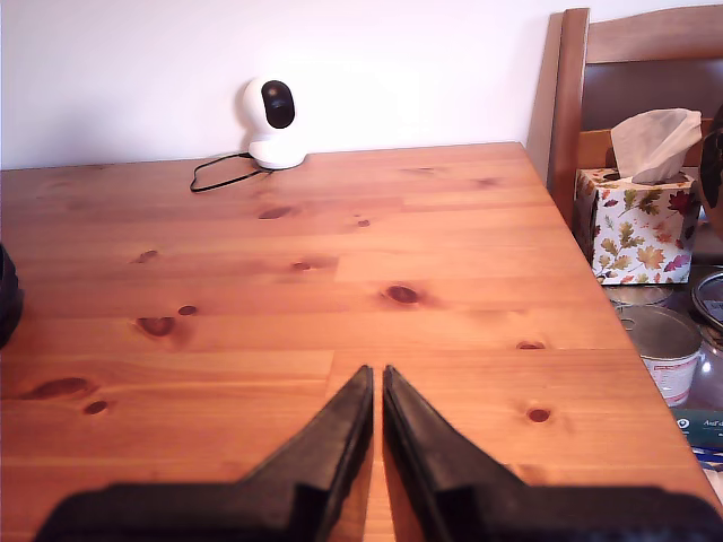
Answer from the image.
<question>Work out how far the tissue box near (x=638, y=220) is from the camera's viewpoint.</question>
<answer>Around 22.7 inches</answer>
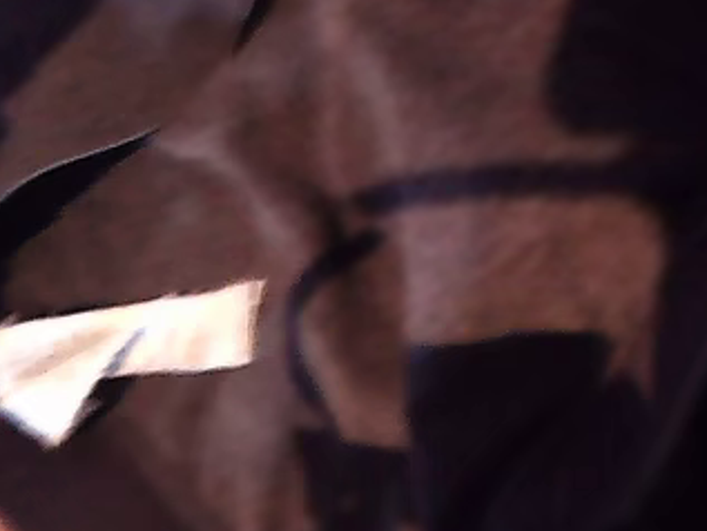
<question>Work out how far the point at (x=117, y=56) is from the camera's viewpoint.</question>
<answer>Around 8.5 inches</answer>
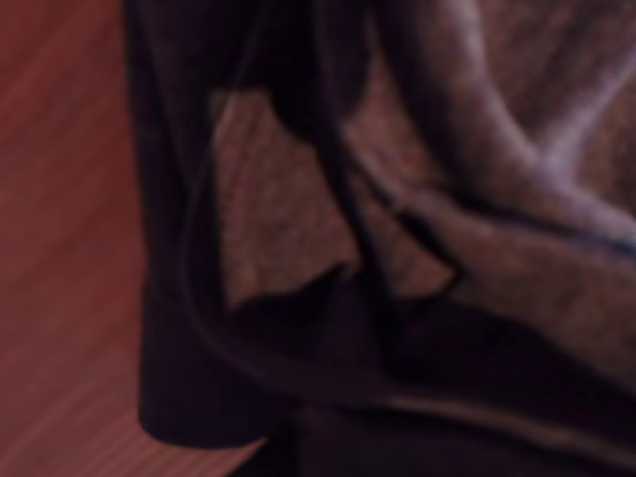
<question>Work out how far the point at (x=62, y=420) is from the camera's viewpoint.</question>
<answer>Around 5.7 inches</answer>
